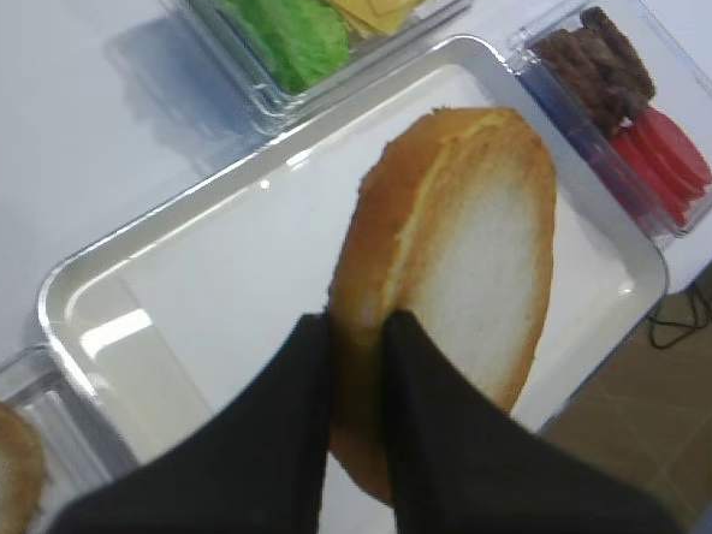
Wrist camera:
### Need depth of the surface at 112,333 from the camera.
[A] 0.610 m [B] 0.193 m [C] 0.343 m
C

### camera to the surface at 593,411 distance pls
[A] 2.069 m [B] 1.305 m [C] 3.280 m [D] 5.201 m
B

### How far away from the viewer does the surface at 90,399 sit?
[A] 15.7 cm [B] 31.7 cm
B

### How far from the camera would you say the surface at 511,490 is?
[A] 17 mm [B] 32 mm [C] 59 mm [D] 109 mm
C

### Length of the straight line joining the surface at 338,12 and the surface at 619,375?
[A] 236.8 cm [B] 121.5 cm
B

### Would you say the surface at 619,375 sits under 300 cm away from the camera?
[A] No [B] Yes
B

